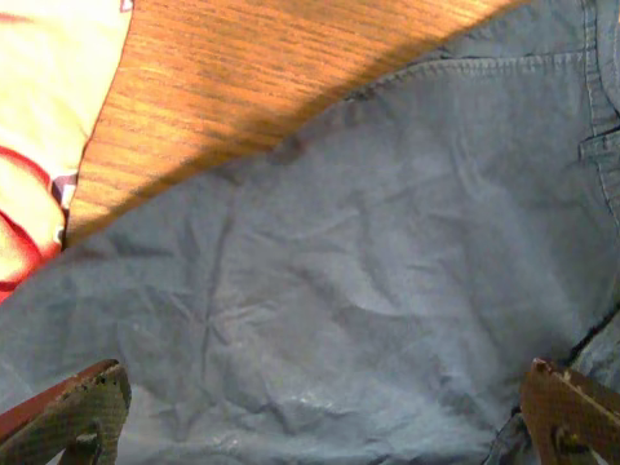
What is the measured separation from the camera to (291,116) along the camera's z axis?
0.831 ft

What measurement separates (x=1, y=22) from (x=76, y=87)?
0.039 m

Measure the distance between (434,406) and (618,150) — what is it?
0.227 meters

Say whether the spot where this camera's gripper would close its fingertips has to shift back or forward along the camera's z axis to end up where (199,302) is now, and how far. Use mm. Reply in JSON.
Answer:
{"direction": "forward", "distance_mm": 159}

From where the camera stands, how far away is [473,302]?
286 mm

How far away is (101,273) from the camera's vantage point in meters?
0.224

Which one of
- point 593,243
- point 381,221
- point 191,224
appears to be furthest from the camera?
point 593,243

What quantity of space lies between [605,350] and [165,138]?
1.135 feet

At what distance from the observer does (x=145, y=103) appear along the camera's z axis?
0.239 m

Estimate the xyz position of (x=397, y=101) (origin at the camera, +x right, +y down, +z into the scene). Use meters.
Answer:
(0.055, -0.083, 0.263)

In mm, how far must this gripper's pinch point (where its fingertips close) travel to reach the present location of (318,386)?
191

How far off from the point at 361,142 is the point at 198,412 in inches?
7.69

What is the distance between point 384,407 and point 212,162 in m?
0.196

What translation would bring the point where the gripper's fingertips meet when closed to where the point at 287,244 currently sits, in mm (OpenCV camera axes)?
(-17, -26, 166)

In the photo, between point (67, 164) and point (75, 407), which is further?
point (67, 164)

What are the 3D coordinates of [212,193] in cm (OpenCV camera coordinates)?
(-5.7, -2.3, 24.9)

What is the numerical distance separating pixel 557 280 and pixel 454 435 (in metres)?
0.134

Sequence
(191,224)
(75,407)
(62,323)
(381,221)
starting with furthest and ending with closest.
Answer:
(381,221) > (191,224) > (62,323) > (75,407)

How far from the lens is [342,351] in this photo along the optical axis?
27.4 centimetres

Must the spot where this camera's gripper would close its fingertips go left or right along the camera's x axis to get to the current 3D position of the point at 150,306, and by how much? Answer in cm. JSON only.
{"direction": "left", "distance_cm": 9.3}

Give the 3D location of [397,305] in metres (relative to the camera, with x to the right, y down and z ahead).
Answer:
(0.058, 0.049, 0.277)

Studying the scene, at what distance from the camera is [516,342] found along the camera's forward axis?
0.295m

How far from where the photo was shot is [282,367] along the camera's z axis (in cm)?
26.9

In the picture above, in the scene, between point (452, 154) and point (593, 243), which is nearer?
point (452, 154)

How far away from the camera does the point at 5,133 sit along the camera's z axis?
0.214m

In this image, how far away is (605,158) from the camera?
0.291m

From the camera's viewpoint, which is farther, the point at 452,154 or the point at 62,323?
the point at 452,154
